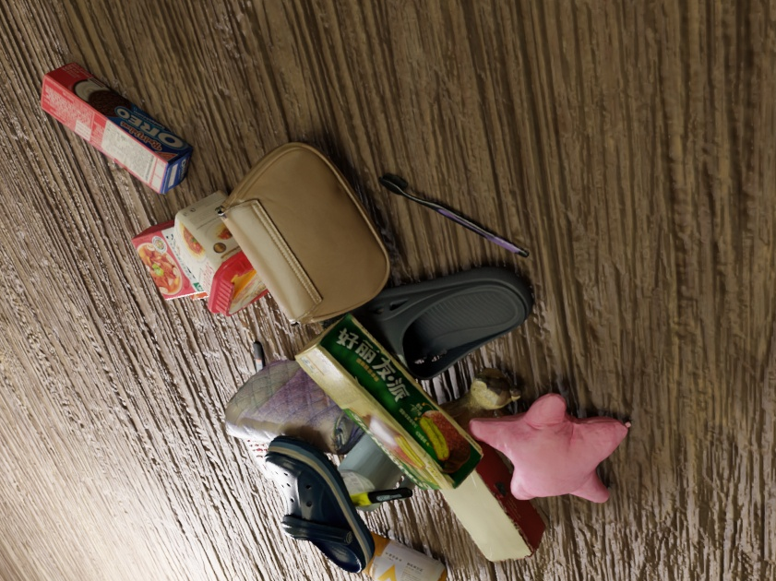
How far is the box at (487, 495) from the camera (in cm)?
113.1
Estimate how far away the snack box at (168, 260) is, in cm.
119.2
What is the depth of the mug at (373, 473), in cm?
117.7
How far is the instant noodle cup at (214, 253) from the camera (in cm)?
108.6
